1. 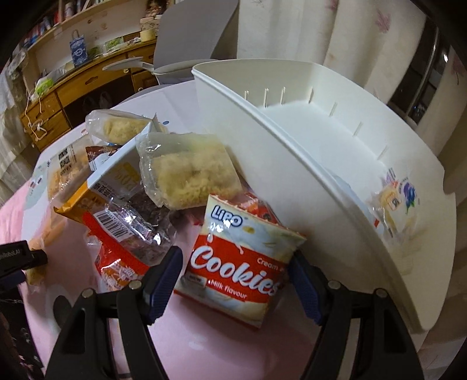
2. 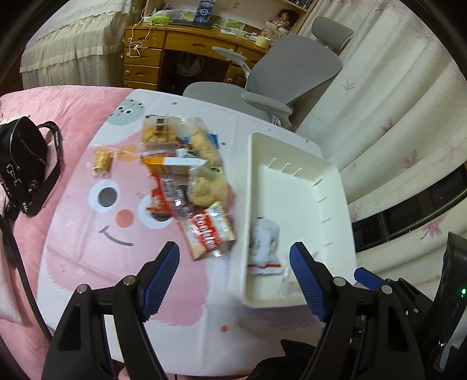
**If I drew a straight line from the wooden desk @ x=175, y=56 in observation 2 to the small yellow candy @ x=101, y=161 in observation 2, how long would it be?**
around 140.9 cm

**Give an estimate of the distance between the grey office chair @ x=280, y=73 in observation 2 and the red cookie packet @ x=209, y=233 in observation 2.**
around 86.4 cm

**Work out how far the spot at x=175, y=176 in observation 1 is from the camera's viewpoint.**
around 12.5 cm

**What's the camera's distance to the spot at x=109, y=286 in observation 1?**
around 10.0 cm

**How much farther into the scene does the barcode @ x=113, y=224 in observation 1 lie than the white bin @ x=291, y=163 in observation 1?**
around 2.3 cm

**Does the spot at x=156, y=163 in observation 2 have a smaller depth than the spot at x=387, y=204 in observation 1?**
no

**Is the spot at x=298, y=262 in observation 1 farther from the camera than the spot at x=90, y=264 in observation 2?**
no

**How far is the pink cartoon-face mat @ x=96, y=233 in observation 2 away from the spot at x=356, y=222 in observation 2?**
around 57.9 cm

